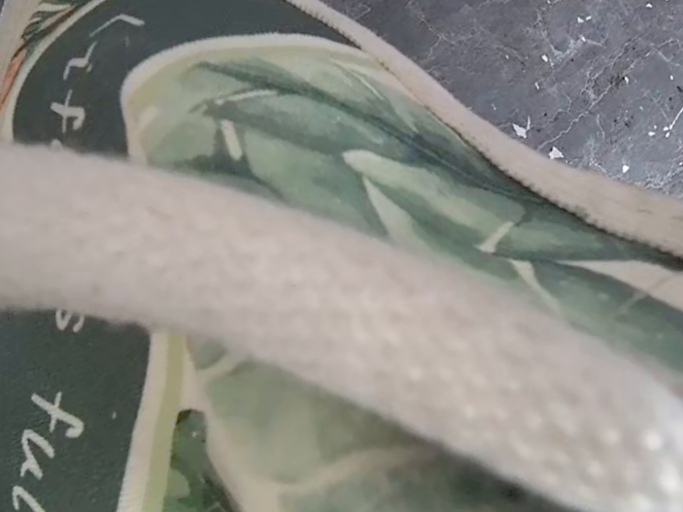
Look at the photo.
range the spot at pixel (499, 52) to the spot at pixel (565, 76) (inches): 1.6
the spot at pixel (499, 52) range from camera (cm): 35.8
